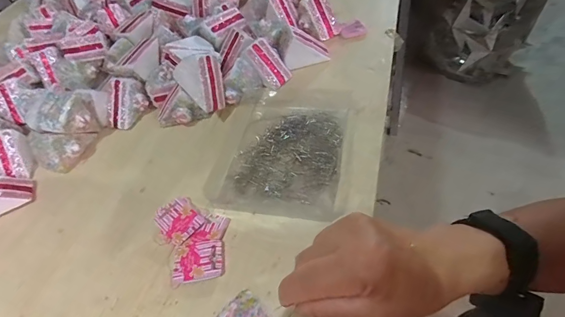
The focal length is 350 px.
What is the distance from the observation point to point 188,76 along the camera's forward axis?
0.55 m

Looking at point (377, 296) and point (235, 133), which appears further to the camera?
point (235, 133)

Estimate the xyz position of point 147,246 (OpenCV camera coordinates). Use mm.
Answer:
(-178, 116, 454)

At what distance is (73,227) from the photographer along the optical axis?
496mm

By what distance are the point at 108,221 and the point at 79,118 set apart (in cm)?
19.7

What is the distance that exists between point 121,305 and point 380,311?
0.33 metres

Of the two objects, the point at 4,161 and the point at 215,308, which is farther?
the point at 4,161

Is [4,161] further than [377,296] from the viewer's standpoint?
Yes

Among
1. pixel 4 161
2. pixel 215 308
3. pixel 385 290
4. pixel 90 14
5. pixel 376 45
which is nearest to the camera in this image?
pixel 385 290

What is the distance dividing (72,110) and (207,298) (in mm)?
392

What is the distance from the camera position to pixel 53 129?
21.63 inches

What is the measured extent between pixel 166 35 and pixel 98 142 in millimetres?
266

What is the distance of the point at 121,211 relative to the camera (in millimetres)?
501

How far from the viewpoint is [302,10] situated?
0.74 m

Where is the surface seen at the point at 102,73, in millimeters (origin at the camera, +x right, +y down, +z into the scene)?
(-391, -186, 751)

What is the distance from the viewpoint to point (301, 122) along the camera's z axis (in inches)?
21.95

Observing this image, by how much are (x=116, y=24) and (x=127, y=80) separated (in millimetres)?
258

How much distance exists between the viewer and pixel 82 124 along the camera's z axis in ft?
1.90

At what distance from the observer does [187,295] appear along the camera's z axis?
1.317 ft

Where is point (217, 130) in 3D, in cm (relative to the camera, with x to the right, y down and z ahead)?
(-11.1, -4.7, 58.4)

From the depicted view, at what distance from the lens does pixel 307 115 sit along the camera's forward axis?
573 mm

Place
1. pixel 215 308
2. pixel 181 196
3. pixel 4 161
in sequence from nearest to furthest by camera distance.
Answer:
pixel 215 308, pixel 181 196, pixel 4 161

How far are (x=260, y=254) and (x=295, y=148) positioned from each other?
0.17m
